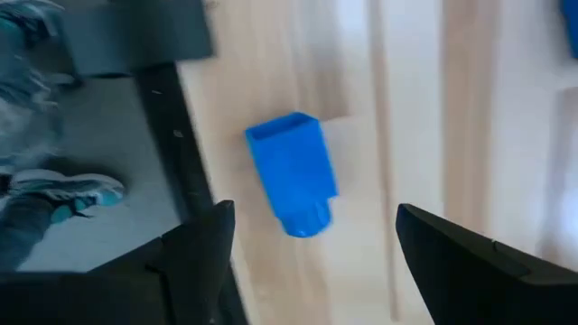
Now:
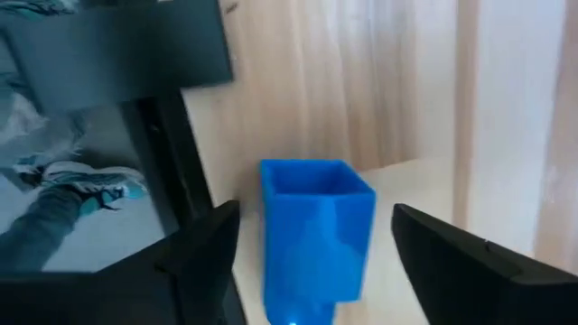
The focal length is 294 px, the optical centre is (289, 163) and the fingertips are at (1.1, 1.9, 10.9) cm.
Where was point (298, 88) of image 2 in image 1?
[259, 57]
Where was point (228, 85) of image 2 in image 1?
[211, 60]
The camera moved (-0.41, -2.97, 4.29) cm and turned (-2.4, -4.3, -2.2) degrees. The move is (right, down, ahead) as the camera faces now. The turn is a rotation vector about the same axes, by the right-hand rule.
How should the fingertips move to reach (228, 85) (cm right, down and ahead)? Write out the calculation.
In image 1: (211, 60)
Lens distortion: small
Without the rotation = (211, 60) rotated by (2.4, 4.3, 2.2) degrees = (237, 45)
Disparity in y = 45 - 85 = -40 px
Pixels from centre = 45 - 163 = -118 px
Depth = (focal length * move down - pixels from centre * move ahead) / disparity = (294 * (-2.97) - (-118) * 4.29) / (-40) = (-873.18 - (-506.22)) / (-40) = -366.96 / (-40) = 9.2 cm
Right of the camera = (x - centre x) * depth / focal length = (228 - 289) * 9.2 / 294 = -1.9 cm
Down from the camera = (y - centre y) * depth / focal length = (85 - 163) * 9.2 / 294 = -2.4 cm
From the fingertips = (right, down, depth) - fingertips = (-1.9, -2.4, 9.2) - (1.1, 1.9, 10.9) = (-3.0, -4.3, -1.7) cm
Between the fingers? no
